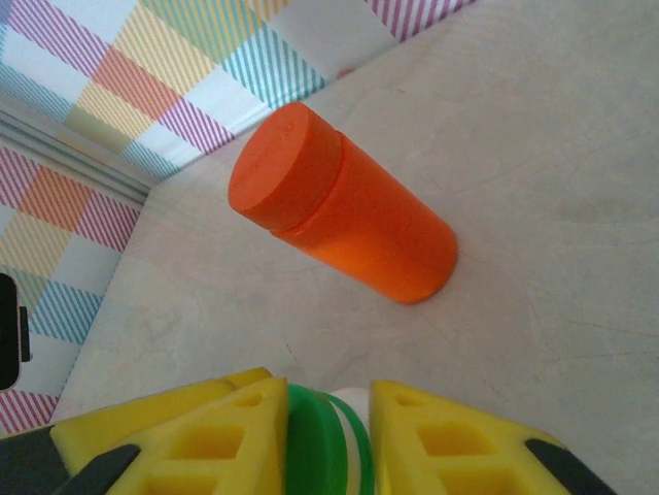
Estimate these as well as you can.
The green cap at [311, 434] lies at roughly 8.5 cm from the camera.
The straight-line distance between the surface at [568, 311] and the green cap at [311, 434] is 12.6 cm.
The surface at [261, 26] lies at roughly 36.0 cm from the camera.
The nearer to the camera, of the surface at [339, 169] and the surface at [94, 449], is the surface at [94, 449].
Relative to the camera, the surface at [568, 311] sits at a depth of 16.0 cm.
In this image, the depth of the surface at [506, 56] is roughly 24.1 cm.
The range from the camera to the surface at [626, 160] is 16.8 cm.
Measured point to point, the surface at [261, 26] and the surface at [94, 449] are 36.7 cm apart.
